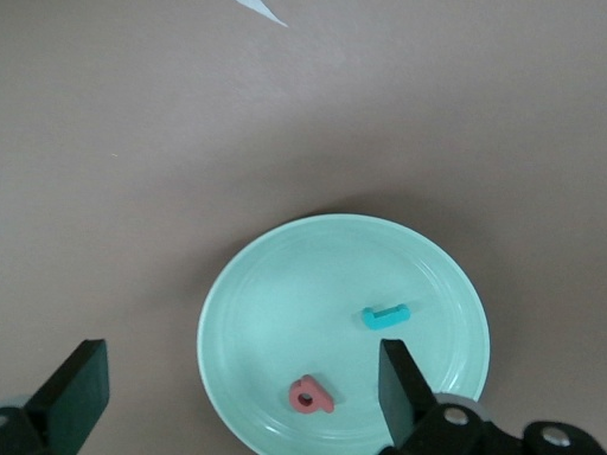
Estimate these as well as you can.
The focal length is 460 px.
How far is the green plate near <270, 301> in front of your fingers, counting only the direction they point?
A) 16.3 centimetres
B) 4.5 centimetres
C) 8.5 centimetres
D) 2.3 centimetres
A
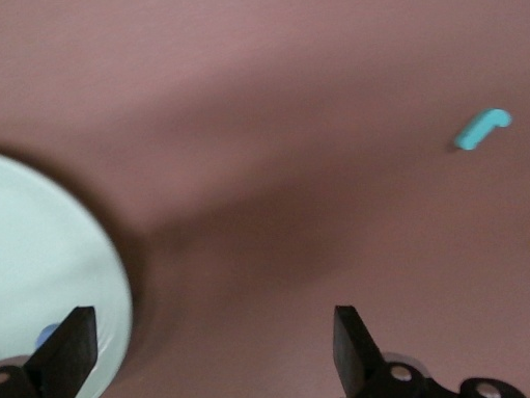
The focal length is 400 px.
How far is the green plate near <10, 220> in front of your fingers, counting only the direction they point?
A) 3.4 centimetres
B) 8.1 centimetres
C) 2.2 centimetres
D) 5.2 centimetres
B
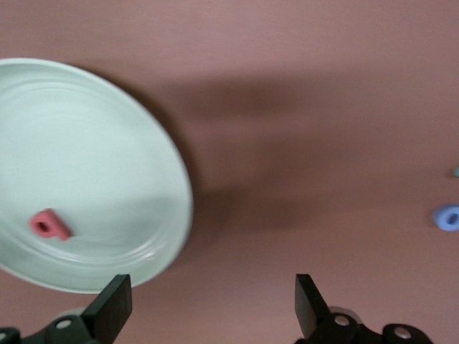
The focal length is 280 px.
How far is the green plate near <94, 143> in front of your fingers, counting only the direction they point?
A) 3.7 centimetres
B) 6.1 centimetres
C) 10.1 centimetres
B
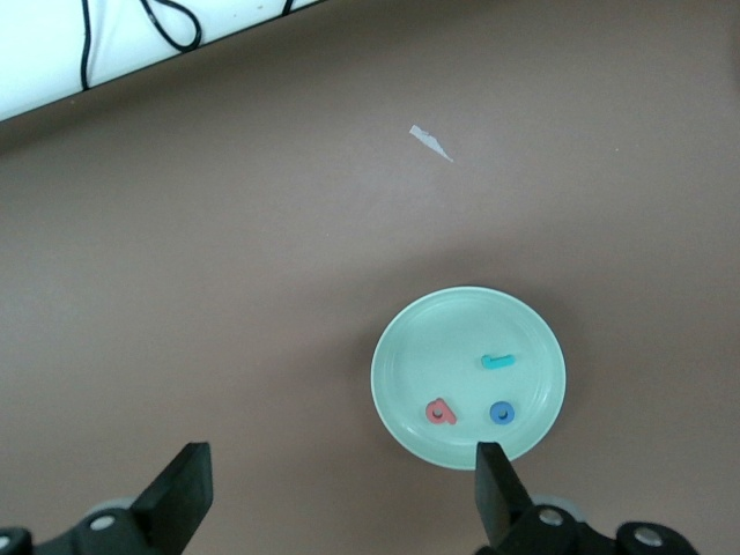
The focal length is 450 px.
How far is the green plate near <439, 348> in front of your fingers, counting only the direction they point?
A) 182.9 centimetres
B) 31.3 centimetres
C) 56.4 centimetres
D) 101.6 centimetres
B
